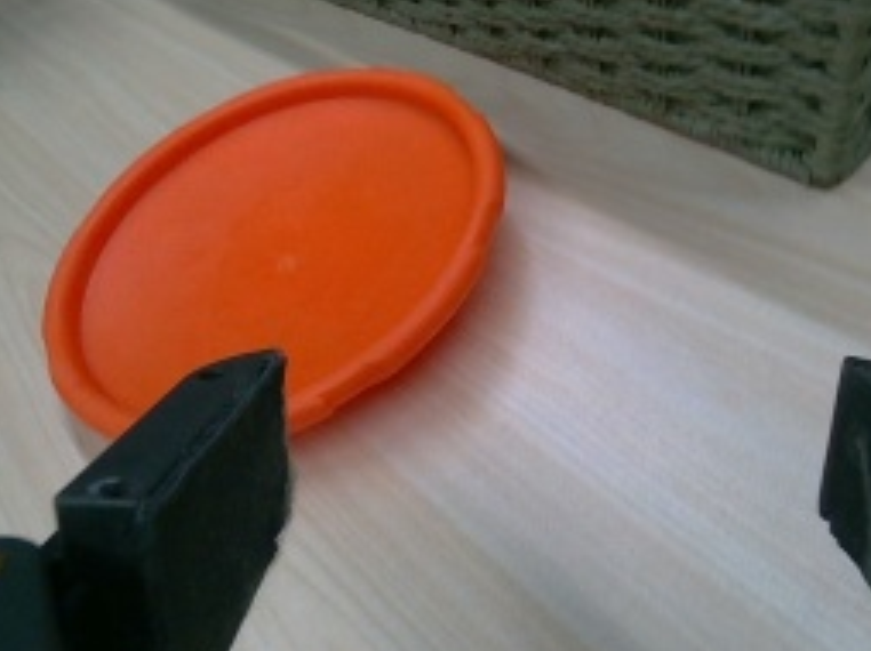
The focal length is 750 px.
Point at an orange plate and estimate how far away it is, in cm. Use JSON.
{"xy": [289, 234], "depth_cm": 24.6}
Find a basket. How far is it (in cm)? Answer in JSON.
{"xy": [769, 39], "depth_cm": 19.9}
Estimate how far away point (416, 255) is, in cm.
22.4
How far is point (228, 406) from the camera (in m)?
0.08
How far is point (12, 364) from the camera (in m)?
0.25
